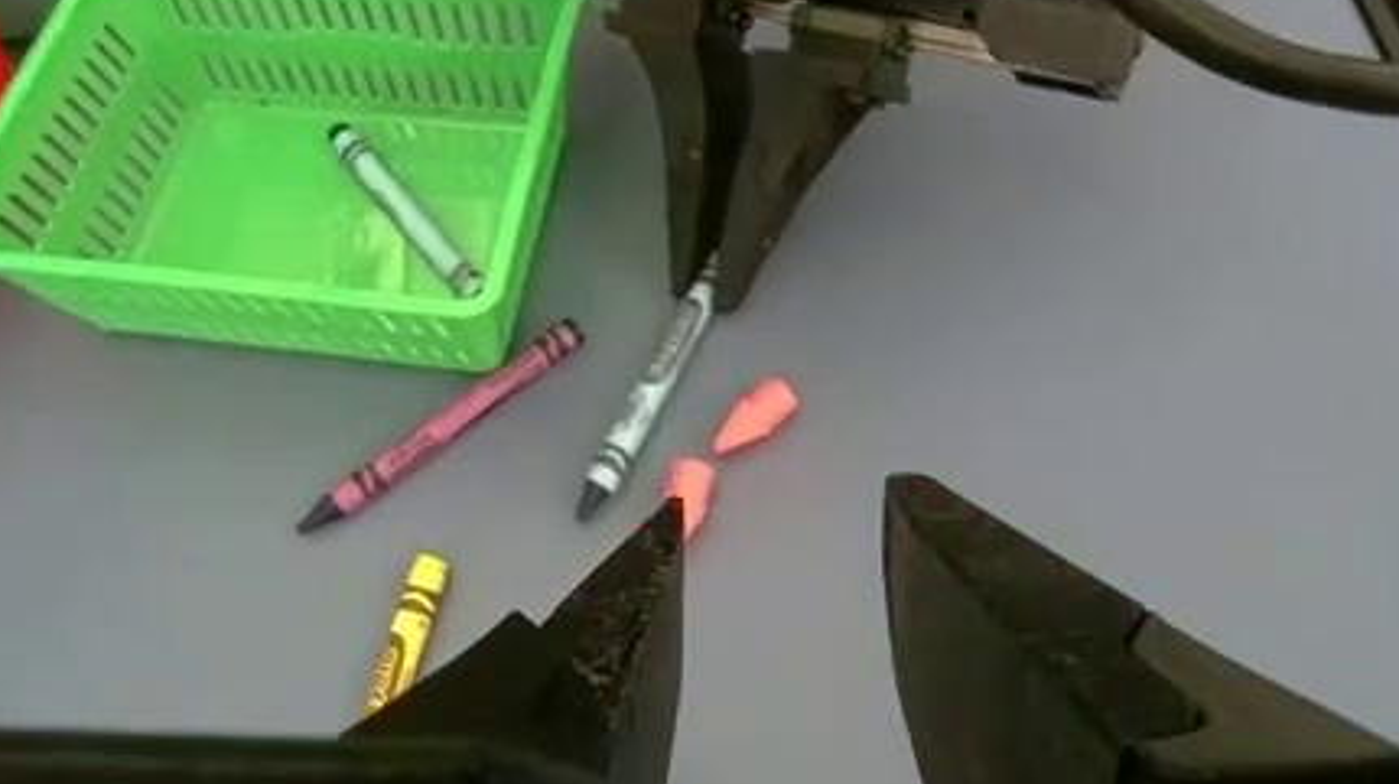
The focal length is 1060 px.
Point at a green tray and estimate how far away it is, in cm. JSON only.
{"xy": [154, 196], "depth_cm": 33.0}
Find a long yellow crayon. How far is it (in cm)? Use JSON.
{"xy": [424, 593], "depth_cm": 25.9}
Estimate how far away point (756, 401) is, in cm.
27.7
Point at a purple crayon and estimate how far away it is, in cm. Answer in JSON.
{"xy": [444, 427], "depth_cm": 28.2}
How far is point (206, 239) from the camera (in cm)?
32.4
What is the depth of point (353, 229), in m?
0.321
